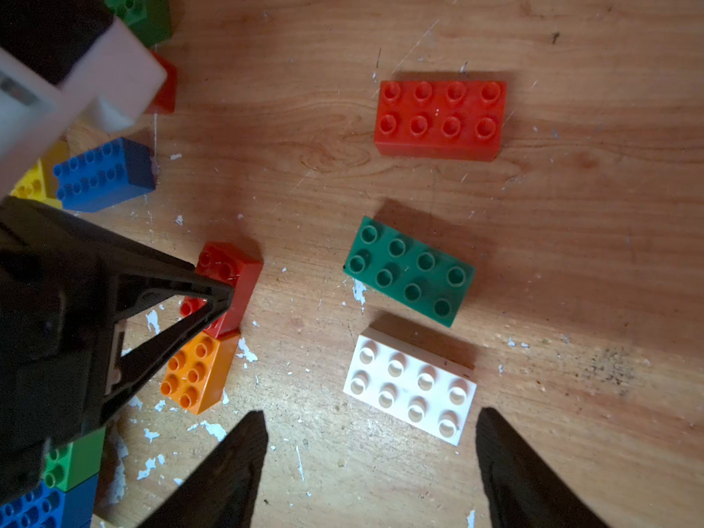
Estimate depth: the orange brick at pixel (198,367).
[A] 18.9cm [B] 59.1cm [C] 104.7cm [D] 33.4cm
-> A
how long is the dark green brick at pixel (412,272) actually, not in the image
[A] 6.3cm [B] 29.9cm [C] 13.7cm
-> A
Report the depth value at the dark green brick at pixel (412,272).
[A] 15.4cm [B] 31.7cm
-> A
